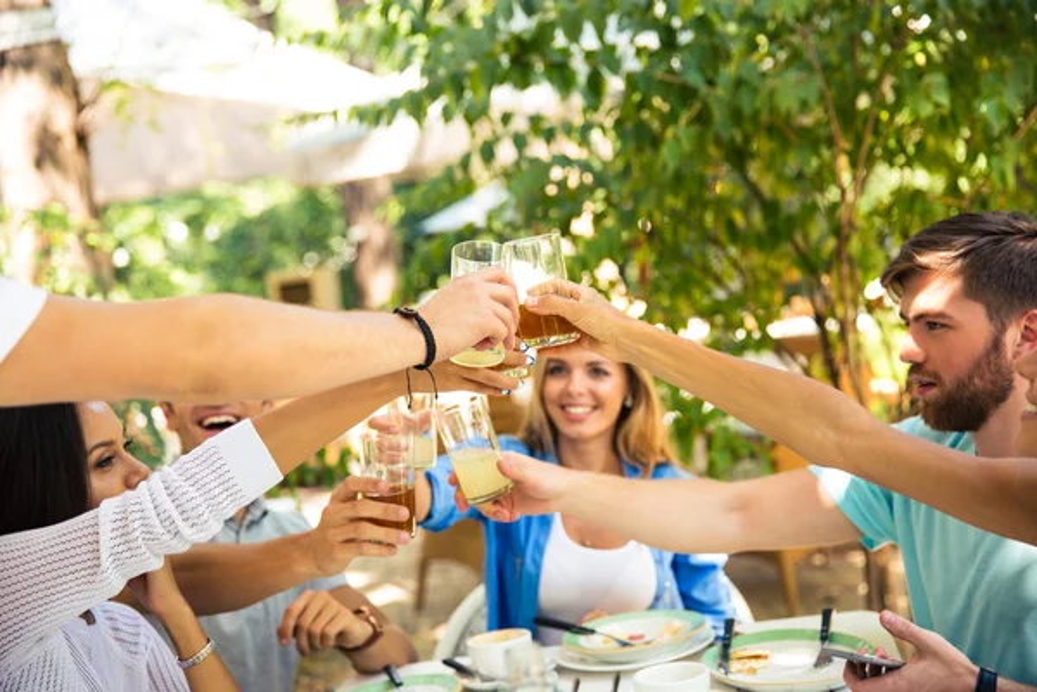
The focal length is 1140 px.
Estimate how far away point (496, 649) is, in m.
2.285
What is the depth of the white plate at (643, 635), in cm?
251.8
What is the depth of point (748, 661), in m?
2.318
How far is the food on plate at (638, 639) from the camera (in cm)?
252.5
